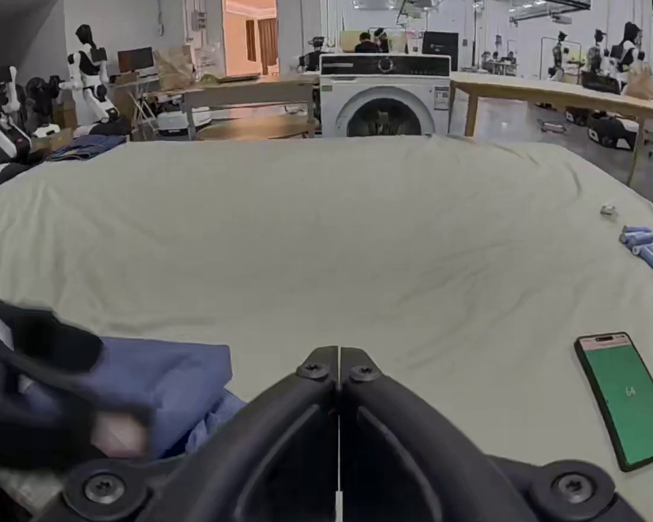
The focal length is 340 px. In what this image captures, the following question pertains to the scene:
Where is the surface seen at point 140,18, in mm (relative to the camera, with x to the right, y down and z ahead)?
(-3297, -3982, 4203)

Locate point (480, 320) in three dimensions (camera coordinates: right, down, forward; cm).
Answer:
(16.9, 7.1, 35.1)

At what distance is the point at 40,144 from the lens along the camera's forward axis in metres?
2.251

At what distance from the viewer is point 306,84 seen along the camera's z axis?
1.452 metres

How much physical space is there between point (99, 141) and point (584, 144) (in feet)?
14.398

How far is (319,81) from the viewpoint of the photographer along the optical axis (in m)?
1.377

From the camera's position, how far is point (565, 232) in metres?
0.483

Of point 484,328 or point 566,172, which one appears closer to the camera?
point 484,328

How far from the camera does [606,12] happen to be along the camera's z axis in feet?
10.588

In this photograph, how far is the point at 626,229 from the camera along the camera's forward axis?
0.463 metres

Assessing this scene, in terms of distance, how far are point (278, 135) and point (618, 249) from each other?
1.632 metres

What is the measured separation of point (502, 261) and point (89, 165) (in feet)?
3.858

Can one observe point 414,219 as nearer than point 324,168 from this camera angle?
Yes

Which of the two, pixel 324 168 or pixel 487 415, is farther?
pixel 324 168

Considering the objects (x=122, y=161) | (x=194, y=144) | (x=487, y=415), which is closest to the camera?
(x=487, y=415)

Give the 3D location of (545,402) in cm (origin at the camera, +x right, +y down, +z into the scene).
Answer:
(19.6, 13.9, 25.5)

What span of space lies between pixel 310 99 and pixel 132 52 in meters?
4.556

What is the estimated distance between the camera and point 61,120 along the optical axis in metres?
3.442

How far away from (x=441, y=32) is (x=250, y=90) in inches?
260.39

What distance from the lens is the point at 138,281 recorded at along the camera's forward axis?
1.404 ft

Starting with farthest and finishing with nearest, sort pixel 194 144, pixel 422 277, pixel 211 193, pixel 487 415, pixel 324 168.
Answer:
pixel 194 144
pixel 324 168
pixel 211 193
pixel 422 277
pixel 487 415

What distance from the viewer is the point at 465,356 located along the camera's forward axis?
0.314 metres

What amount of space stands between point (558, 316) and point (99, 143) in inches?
56.78
